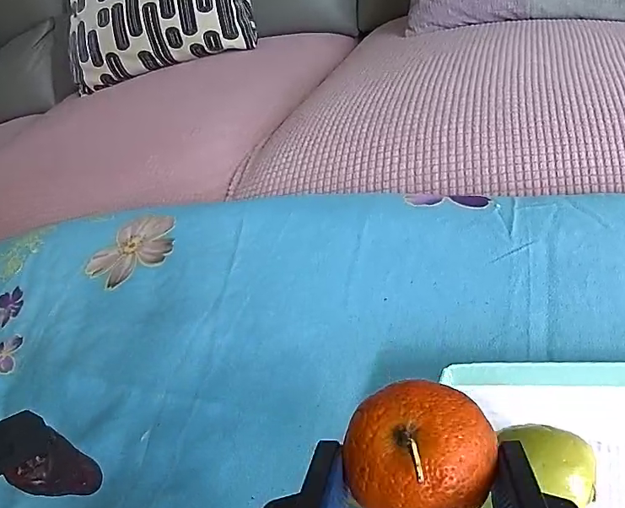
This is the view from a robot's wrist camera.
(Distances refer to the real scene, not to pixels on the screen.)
How far is the spot at pixel [276, 383] to the spot at pixel [248, 133]?
Answer:
40.2 centimetres.
How far is the spot at pixel [198, 474] to the spot at pixel [74, 32]?
Answer:
92.2 centimetres.
How far is the spot at pixel [28, 339] to the spot at pixel [56, 97]?
Answer:
104.8 centimetres.
Is the spot at pixel [74, 32] more remote from the camera than the spot at pixel [198, 474]? (yes/no)
Answer:
Yes.
Quick one: depth of the spot at pixel [276, 383]?
Answer:
27.0 centimetres.
I'd like the distance from the camera to the spot at pixel [248, 133].
Answer:
60.6 centimetres.
If I'm looking through this camera, how far away is the spot at pixel [56, 97]?
Answer:
119.2 centimetres.
Determine whether the spot at pixel [28, 339] is positioned at a distance of less than 23 centimetres from the camera. (yes/no)
Answer:
No.
